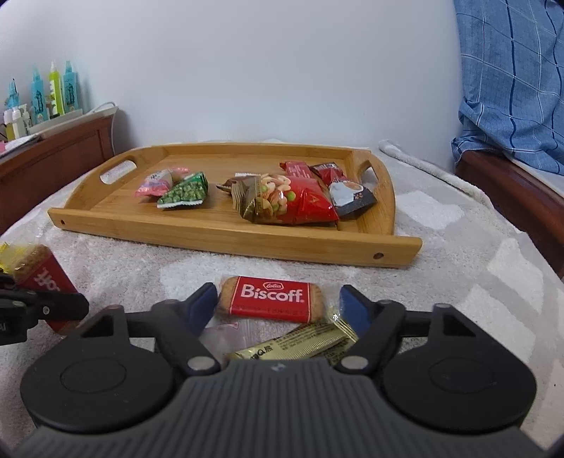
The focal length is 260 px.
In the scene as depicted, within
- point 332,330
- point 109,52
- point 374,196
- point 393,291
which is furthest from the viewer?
point 109,52

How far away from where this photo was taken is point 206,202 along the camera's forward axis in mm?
264

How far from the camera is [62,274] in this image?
13.1 cm

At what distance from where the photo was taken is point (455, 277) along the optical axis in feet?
0.581

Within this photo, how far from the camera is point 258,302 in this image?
0.483 ft

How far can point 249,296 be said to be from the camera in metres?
0.151

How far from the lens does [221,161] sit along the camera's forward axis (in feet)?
1.239

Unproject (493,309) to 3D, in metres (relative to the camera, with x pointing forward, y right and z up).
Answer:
(0.147, 0.169, -0.067)

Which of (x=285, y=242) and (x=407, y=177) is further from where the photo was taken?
(x=407, y=177)

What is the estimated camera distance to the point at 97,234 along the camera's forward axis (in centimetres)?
22.1

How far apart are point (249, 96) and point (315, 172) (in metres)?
0.399

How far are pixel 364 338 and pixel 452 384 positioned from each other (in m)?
0.031

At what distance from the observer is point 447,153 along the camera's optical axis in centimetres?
58.9

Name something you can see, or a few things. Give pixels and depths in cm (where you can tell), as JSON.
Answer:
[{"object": "gold snack stick", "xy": [303, 343], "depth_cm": 11.5}, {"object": "tray", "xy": [226, 243], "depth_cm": 19.7}, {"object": "wooden cabinet", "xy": [53, 158]}]

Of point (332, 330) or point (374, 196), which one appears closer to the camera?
point (332, 330)

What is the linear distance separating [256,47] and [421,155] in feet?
1.653

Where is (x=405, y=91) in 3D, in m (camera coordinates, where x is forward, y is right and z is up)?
(0.534, 0.310, 0.326)

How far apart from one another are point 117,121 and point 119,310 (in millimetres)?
824
